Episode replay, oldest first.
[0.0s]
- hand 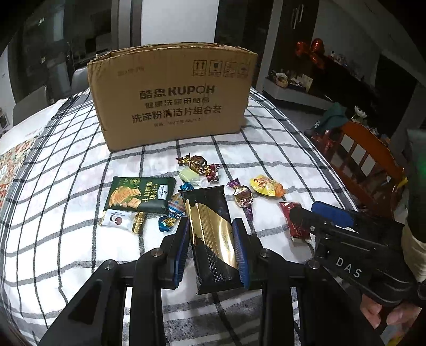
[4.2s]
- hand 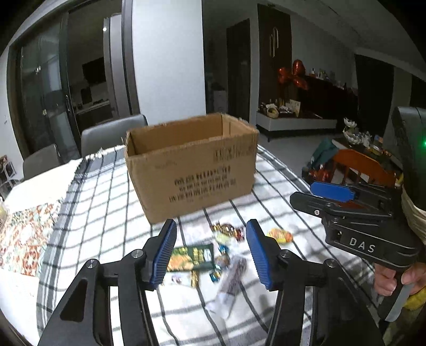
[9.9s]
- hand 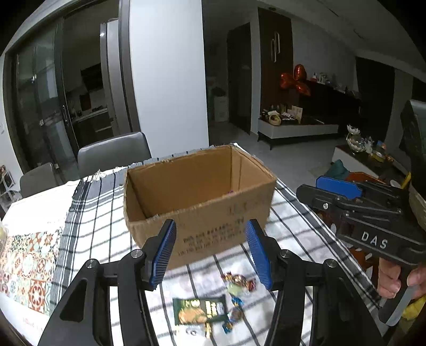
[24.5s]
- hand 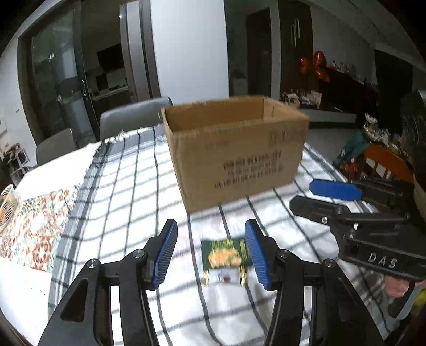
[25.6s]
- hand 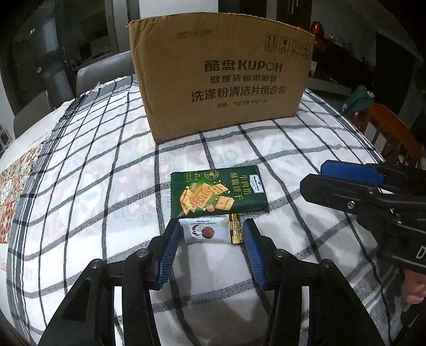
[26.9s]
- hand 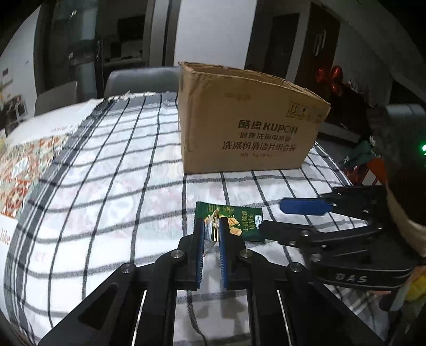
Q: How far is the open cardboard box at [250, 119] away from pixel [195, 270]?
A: My estimate is 187 millimeters.
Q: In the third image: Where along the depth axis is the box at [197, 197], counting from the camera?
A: I'd estimate 388 millimeters.
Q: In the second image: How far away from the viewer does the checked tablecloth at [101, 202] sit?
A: It's 357 millimeters away.
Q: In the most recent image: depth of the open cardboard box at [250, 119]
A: I'd say 199 millimeters.
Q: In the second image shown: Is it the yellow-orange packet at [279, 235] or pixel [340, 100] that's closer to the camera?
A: The yellow-orange packet at [279, 235] is the nearer one.
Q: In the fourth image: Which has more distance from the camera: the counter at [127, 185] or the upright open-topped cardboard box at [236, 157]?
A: The counter is the more distant one.
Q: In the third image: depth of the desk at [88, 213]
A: About 396 millimeters.
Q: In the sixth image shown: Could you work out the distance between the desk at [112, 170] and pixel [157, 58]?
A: I'd say 1387 millimeters.
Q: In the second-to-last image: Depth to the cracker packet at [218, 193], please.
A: Depth: 140 millimeters.
